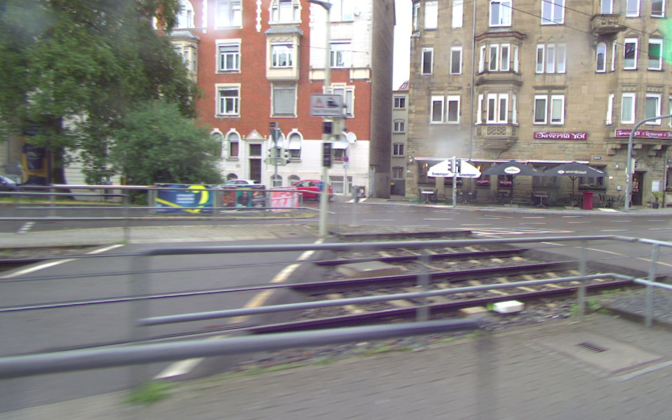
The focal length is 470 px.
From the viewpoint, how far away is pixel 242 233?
10486 mm

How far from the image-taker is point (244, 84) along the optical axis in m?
38.5

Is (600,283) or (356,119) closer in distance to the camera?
(600,283)

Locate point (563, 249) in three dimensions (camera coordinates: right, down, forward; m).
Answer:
(4.91, 0.82, 10.04)

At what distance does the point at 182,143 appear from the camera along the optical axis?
17614 mm

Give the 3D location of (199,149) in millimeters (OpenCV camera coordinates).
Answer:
(-5117, -2183, 17879)

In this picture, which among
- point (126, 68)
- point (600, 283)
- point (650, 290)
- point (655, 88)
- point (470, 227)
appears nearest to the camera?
point (650, 290)

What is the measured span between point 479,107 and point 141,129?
24.7m

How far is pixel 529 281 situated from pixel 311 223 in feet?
19.3

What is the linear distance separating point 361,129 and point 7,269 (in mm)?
31194

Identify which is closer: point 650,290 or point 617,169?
point 650,290

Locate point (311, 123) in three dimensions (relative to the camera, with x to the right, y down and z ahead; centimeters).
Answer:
(-184, -658, 3731)

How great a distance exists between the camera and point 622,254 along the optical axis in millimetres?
9711

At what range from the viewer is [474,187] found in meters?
34.6

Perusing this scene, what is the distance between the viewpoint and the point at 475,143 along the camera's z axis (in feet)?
112

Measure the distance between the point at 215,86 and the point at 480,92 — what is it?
69.6ft

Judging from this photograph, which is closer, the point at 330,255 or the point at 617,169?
the point at 330,255

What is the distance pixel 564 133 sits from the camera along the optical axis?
32.6m

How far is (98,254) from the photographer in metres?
7.84

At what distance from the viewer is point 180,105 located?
22.0 m

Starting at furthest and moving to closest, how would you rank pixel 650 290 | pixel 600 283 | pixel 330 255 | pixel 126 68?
1. pixel 126 68
2. pixel 330 255
3. pixel 600 283
4. pixel 650 290

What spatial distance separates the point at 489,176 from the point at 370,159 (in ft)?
31.1

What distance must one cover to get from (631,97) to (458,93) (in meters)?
11.4
